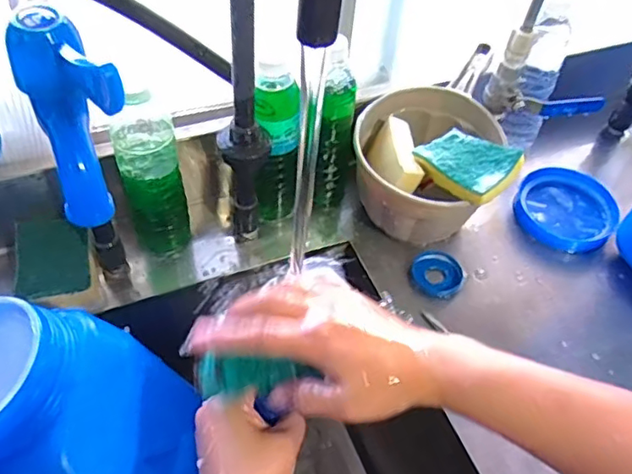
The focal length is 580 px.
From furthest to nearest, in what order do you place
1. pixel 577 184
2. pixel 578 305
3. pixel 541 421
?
pixel 577 184 → pixel 578 305 → pixel 541 421

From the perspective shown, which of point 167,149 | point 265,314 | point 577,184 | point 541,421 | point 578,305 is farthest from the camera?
point 577,184

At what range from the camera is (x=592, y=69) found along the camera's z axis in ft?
2.607

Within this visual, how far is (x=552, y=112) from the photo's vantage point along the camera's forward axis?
0.648 m

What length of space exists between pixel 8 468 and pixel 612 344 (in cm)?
57.3

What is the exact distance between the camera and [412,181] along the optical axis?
610mm

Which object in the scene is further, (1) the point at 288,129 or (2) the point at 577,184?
(2) the point at 577,184

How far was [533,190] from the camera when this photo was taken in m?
0.726

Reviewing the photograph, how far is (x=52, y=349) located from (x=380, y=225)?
37.5 centimetres

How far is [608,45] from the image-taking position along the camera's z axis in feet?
2.490

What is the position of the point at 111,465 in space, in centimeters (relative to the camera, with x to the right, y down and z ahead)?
(-15.8, 17.6, 44.5)

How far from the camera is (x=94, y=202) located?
0.836 feet

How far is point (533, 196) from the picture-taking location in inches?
28.55

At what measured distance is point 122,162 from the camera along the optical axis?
22.21 inches

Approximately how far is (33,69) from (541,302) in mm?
563

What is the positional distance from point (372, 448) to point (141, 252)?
468 millimetres

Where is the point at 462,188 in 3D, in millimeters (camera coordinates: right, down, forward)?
(148, -49, 585)

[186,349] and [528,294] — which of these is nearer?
[186,349]

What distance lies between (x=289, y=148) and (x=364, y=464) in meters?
0.509

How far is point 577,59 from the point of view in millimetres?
801

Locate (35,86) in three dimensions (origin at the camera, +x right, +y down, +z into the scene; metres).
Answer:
(-0.114, -0.061, 0.234)

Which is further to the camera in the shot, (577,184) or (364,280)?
(577,184)

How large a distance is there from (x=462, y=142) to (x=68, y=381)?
1.472ft
